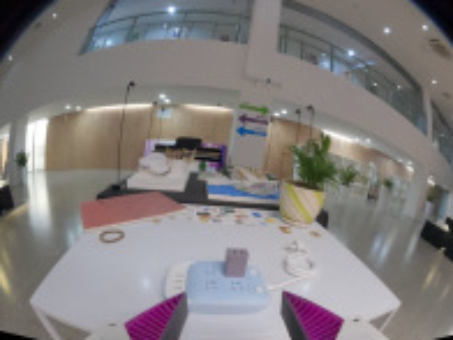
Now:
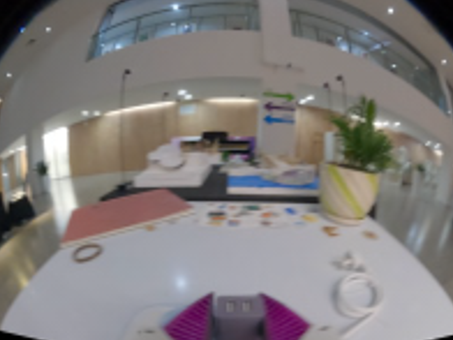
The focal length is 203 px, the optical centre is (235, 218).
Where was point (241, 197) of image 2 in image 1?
[219, 202]
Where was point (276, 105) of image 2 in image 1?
[250, 117]
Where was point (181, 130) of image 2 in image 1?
[156, 133]
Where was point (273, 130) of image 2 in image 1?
[245, 141]
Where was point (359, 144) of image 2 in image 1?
[311, 169]
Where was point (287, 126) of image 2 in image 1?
[259, 138]
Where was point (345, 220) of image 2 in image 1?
[297, 223]
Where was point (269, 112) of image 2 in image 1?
[243, 123]
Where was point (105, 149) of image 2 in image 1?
[81, 145]
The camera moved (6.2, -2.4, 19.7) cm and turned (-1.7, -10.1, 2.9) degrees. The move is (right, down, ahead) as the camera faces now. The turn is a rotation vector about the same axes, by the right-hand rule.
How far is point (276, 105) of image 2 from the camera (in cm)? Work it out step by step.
In image 1: (250, 117)
Lens distortion: too large to triangulate
Estimated depth ~ 317.9 cm
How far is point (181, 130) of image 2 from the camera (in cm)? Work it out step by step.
In image 1: (156, 133)
Lens distortion: too large to triangulate
Estimated depth ~ 527.5 cm
